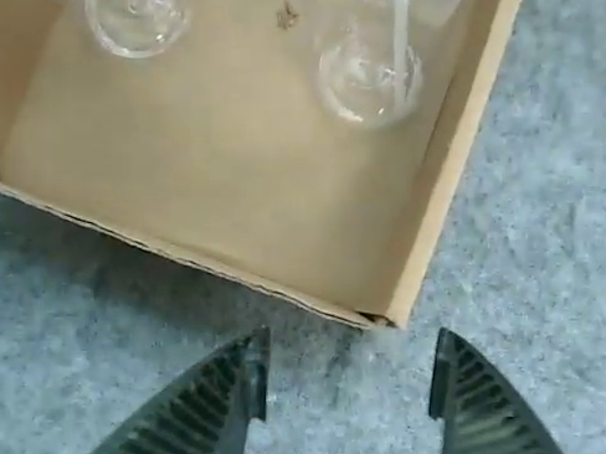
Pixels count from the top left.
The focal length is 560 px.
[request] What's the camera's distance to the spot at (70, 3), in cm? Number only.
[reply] 20.4
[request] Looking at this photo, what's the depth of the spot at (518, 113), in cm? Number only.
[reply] 19.4
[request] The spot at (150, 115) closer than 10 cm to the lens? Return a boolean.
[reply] false
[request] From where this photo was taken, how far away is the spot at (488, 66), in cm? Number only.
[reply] 15.7
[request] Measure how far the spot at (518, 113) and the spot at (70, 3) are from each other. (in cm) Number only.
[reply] 16.2
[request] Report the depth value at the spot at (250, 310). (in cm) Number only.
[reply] 18.8
